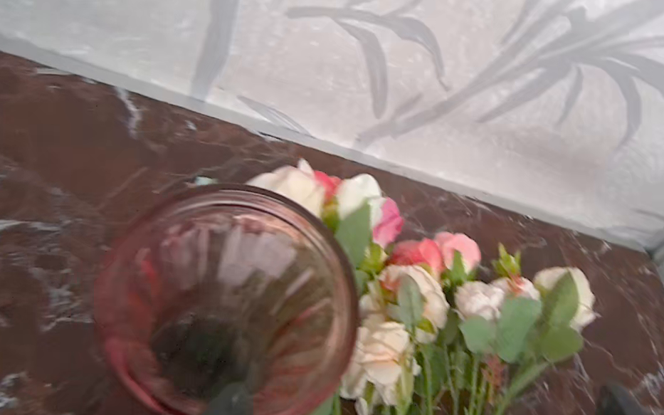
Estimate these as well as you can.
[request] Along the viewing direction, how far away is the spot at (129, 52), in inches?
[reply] Approx. 21.6 in.
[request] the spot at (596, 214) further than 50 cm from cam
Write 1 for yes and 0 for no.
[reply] 1
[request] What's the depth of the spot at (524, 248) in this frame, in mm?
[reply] Approx. 646 mm.
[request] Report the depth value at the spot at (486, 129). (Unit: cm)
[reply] Approx. 62.8 cm.
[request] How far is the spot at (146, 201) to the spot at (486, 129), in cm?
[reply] Approx. 41.6 cm.
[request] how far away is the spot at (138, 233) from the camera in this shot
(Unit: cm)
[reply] Approx. 20.4 cm.
